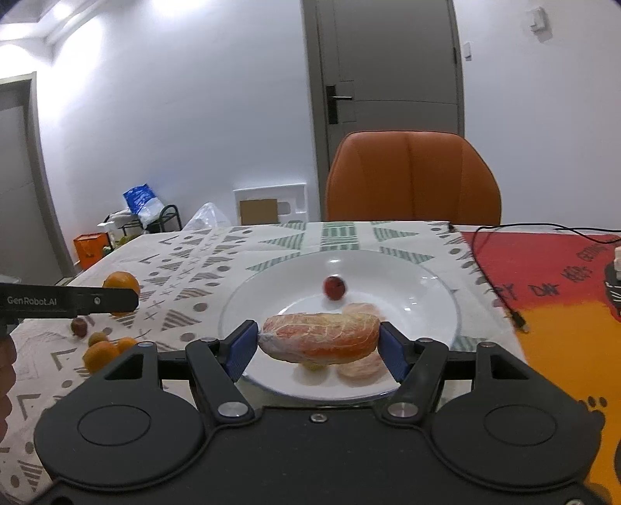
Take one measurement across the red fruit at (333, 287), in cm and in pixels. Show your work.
True size ≈ 2.5 cm
Edges: (325, 279), (342, 296)
Apparent size = √((342 - 325)² + (296 - 279)²) = 24 px
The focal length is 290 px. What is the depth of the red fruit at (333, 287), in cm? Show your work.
Depth = focal length · true size / apparent size = 290 · 2.5 / 24 = 30.2 cm
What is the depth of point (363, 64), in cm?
134.1
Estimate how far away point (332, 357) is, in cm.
11.8
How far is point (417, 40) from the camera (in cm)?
123.4
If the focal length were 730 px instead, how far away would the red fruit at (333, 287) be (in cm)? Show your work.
Depth = focal length · true size / apparent size = 730 · 2.5 / 24 = 76.0 cm
